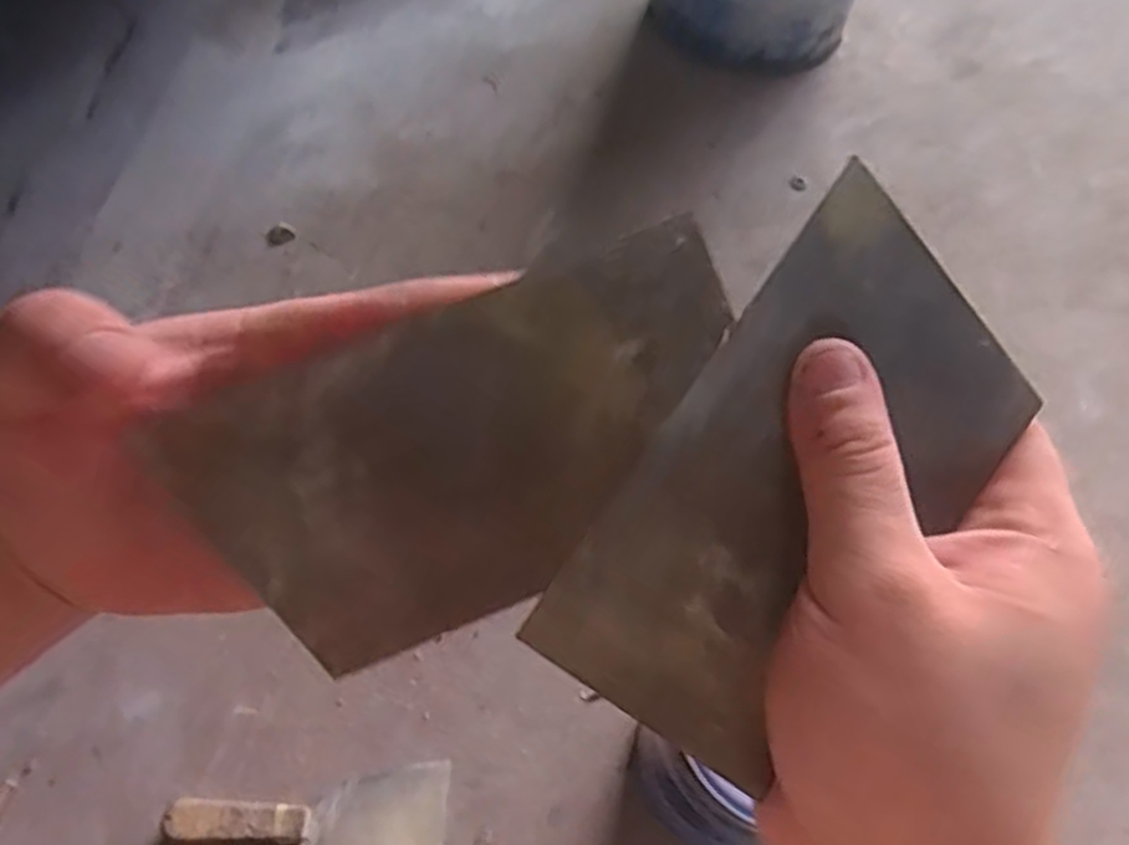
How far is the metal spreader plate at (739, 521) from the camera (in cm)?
21.7
